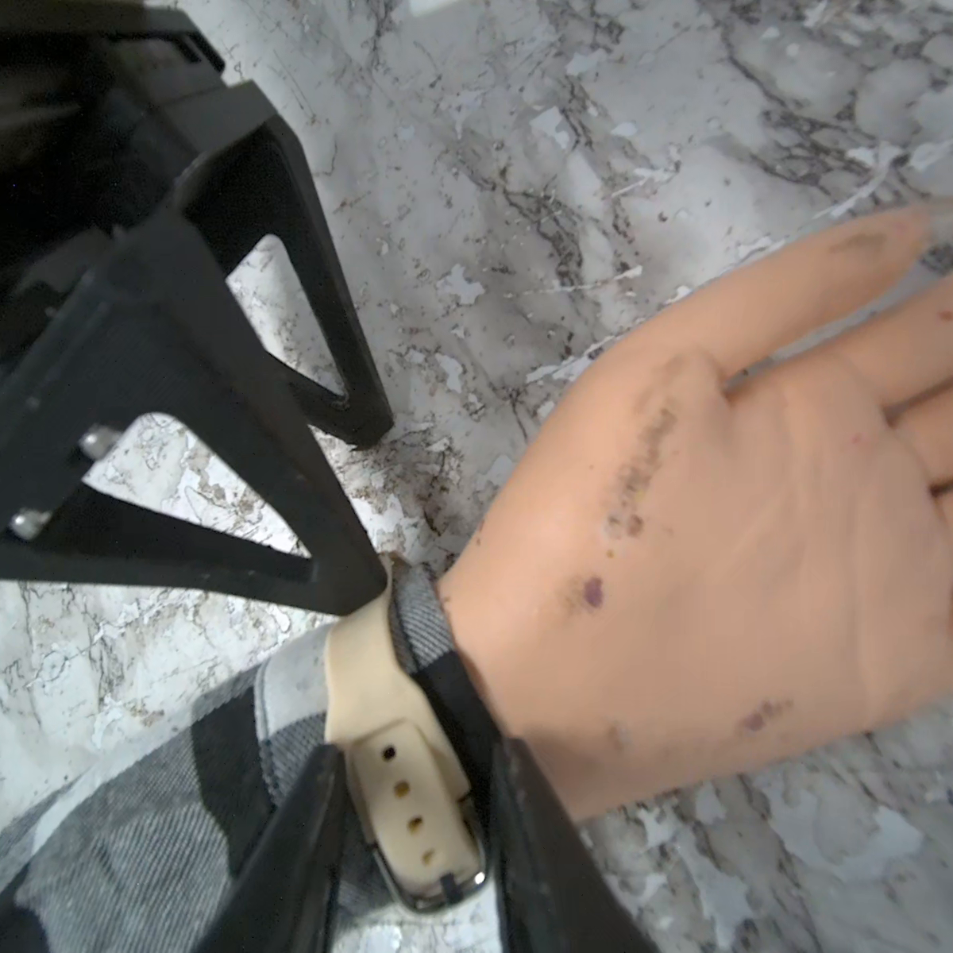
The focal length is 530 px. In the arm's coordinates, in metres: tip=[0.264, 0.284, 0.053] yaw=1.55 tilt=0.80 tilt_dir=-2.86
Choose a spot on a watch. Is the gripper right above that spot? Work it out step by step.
Watch: at (399, 792)
Spot straight below the gripper: (407, 778)
Offset right in the picture ≈ 0.000 m
Offset up in the picture ≈ -0.002 m
Picture right, in the arm's axes = (cos(yaw), sin(yaw)) = (cos(1.55), sin(1.55)) = (0.021, 1.000)
Picture up, in the arm's axes = (-sin(yaw), cos(yaw)) = (-1.000, 0.021)
Move = offset right × picture right + offset up × picture up = 0.000 × (0.021, 1.000) + (-0.002) × (-1.000, 0.021) = (0.002, 0.000) m
New position = tip + move = (0.264, 0.284) + (0.002, 0.000) = (0.266, 0.284) m
Length of the move = √(0.002² + 0.000²) = 0.002 m
Lined up (within 0.02 m)? 0.002 < 0.02, so yes
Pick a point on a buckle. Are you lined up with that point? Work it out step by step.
Buckle: at (451, 886)
Spot straight below the gripper: (407, 778)
Offset right in the picture ≈ 0.007 m
Offset up in the picture ≈ -0.016 m
Picture right, in the arm's axes = (cos(yaw), sin(yaw)) = (cos(1.55), sin(1.55)) = (0.021, 1.000)
Picture up, in the arm's axes = (-sin(yaw), cos(yaw)) = (-1.000, 0.021)
Move = offset right × picture right + offset up × picture up = 0.007 × (0.021, 1.000) + (-0.016) × (-1.000, 0.021) = (0.016, 0.007) m
New position = tip + move = (0.264, 0.284) + (0.016, 0.007) = (0.280, 0.291) m
Length of the move = √(0.016² + 0.007²) = 0.017 m
Lined up (within 0.02 m)? 0.017 < 0.02, so yes
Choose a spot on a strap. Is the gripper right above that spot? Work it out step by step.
Strap: at (364, 660)
Spot straight below the gripper: (407, 778)
Offset right in the picture ≈ -0.007 m
Offset up in the picture ≈ 0.019 m
Picture right, in the arm's axes = (cos(yaw), sin(yaw)) = (cos(1.55), sin(1.55)) = (0.021, 1.000)
Picture up, in the arm's axes = (-sin(yaw), cos(yaw)) = (-1.000, 0.021)
Move = offset right × picture right + offset up × picture up = -0.007 × (0.021, 1.000) + 0.019 × (-1.000, 0.021) = (-0.019, -0.007) m
New position = tip + move = (0.264, 0.284) + (-0.019, -0.007) = (0.245, 0.277) m
Length of the move = √((-0.019)² + (-0.007)²) = 0.02025 m
Lined up (within 0.02 m)? 0.02025 ≥ 0.02, so no
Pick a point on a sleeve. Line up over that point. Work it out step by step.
Sleeve: at (134, 825)
Spot straight below the gripper: (407, 778)
Offset right in the picture ≈ -0.053 m
Offset up in the picture ≈ -0.010 m
Picture right, in the arm's axes = (cos(yaw), sin(yaw)) = (cos(1.55), sin(1.55)) = (0.021, 1.000)
Picture up, in the arm's axes = (-sin(yaw), cos(yaw)) = (-1.000, 0.021)
Move = offset right × picture right + offset up × picture up = -0.053 × (0.021, 1.000) + (-0.010) × (-1.000, 0.021) = (0.009, -0.053) m
New position = tip + move = (0.264, 0.284) + (0.009, -0.053) = (0.273, 0.231) m
Length of the move = √(0.009² + (-0.053)²) = 0.054 m
Lined up before moving (within 0.02 m)? 0.054 ≥ 0.02, so no
